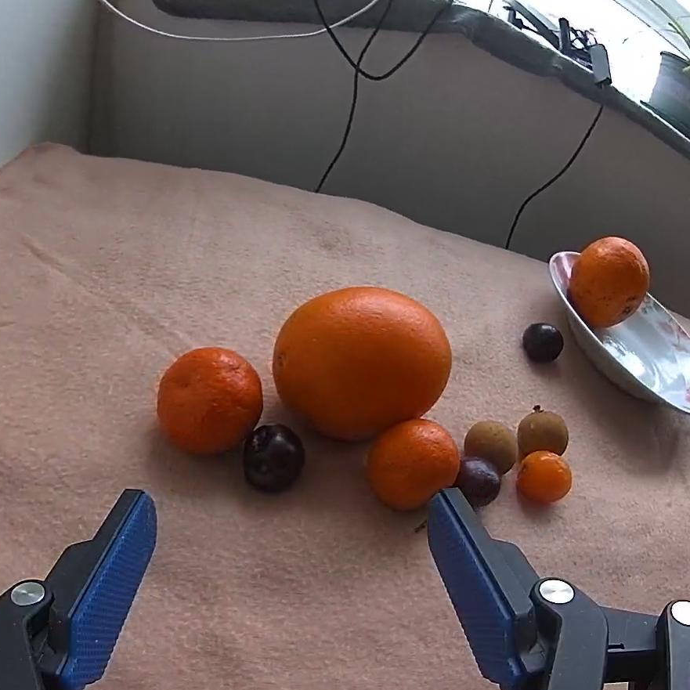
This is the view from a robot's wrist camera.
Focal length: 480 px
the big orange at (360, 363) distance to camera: 17.7 centimetres
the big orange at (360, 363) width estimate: 7.2 centimetres
